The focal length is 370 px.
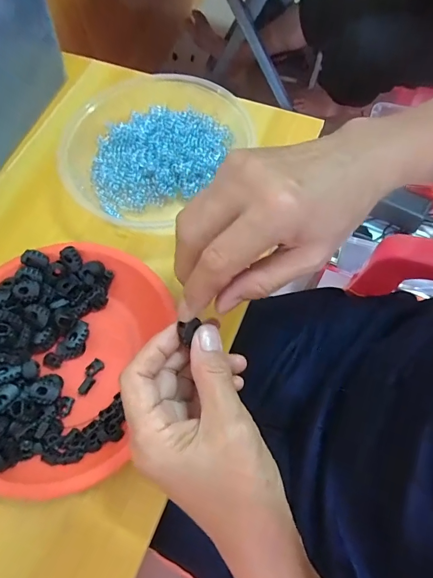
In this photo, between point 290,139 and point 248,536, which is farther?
point 290,139

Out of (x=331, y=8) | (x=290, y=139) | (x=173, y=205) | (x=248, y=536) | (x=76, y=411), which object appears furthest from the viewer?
(x=331, y=8)

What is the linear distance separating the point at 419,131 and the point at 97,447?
0.30 m

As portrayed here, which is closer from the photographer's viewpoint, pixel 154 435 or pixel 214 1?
pixel 154 435

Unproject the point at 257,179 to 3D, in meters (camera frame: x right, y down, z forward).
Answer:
(0.021, -0.056, 0.189)

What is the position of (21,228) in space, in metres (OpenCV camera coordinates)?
(-0.203, -0.063, 0.382)

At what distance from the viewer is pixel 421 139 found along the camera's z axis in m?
0.23

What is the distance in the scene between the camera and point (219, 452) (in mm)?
189

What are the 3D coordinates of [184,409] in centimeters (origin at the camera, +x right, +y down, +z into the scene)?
(-2.0, 7.6, 23.0)

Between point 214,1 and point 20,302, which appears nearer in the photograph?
point 20,302

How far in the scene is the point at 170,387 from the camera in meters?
0.23

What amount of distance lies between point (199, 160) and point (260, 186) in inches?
7.88

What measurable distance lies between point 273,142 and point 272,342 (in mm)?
244

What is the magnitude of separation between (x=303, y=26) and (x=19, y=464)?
4.013ft

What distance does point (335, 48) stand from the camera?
1.05 meters

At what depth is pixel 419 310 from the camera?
1.315ft

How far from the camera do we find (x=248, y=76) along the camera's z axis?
3.603ft

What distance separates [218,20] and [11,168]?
103.6cm

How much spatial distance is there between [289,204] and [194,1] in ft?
4.07

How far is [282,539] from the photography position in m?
0.19

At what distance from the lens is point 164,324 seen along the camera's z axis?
30.1 cm

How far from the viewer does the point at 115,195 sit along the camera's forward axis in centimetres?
37.6

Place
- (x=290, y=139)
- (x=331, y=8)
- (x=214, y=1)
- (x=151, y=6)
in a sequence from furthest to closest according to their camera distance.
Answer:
(x=151, y=6), (x=214, y=1), (x=331, y=8), (x=290, y=139)
